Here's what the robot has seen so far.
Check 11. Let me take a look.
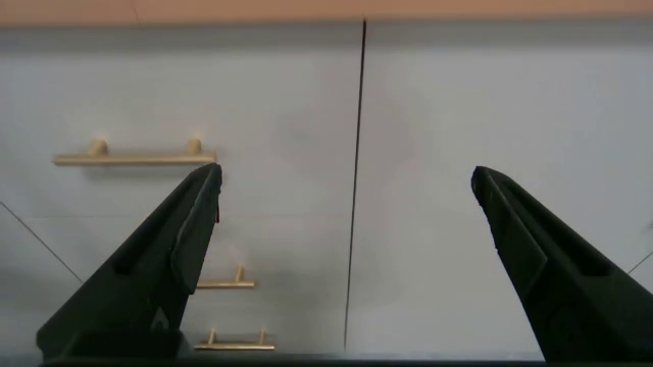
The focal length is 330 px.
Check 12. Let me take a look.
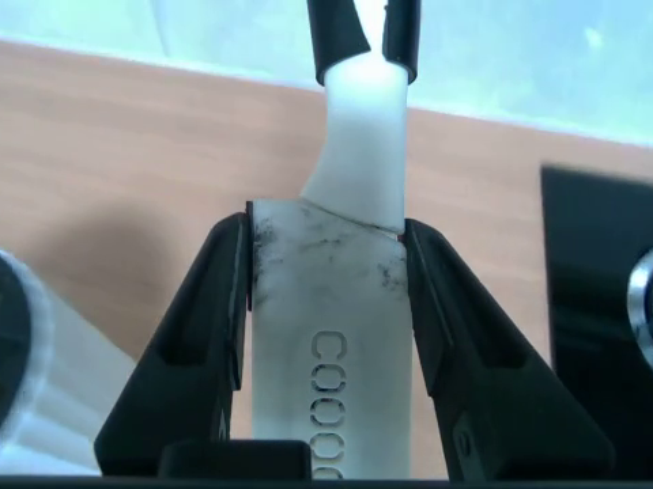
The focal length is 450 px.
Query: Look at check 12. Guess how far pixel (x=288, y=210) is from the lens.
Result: about 12.5 centimeters
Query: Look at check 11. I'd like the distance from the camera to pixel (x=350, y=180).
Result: about 36.3 centimeters
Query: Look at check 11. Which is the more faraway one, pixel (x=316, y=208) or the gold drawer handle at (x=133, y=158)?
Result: pixel (x=316, y=208)
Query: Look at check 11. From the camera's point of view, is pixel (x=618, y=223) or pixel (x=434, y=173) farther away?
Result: pixel (x=618, y=223)
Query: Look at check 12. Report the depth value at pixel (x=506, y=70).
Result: about 53.5 centimeters
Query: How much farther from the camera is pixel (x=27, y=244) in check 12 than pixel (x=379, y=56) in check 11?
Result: 21.8 centimeters
